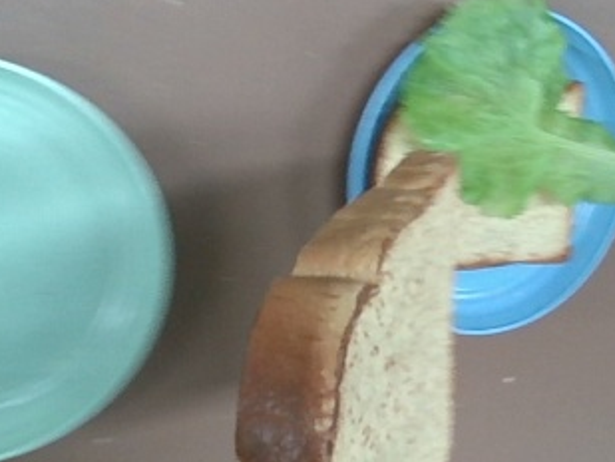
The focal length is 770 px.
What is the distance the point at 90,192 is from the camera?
38.7cm

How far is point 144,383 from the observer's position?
17.04 inches

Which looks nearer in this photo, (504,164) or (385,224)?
(385,224)

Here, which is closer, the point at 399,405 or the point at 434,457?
the point at 399,405

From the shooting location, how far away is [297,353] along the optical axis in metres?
0.142

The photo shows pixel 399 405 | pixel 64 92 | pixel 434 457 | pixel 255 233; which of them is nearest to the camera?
pixel 399 405

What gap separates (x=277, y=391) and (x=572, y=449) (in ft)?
1.617

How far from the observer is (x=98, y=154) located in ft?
1.245

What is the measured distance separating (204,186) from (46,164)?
8.2cm

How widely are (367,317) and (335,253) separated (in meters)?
0.018

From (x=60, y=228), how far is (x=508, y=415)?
1.085ft

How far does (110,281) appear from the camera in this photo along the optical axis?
40.2 cm

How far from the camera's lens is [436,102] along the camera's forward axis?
42.5cm

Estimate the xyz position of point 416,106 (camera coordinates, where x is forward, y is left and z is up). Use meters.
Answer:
(0.426, -0.061, 0.069)

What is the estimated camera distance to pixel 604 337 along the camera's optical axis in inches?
21.81

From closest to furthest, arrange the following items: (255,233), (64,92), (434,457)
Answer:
(434,457)
(64,92)
(255,233)

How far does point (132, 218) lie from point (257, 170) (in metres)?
0.075

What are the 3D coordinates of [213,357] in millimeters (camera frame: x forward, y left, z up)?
(445, 53, -73)

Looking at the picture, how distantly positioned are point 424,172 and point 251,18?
0.236 metres

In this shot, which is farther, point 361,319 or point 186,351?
point 186,351

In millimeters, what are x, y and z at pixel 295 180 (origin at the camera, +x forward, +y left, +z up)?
(438, 6, 29)

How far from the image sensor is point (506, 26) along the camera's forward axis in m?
0.434

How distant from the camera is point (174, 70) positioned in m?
0.399
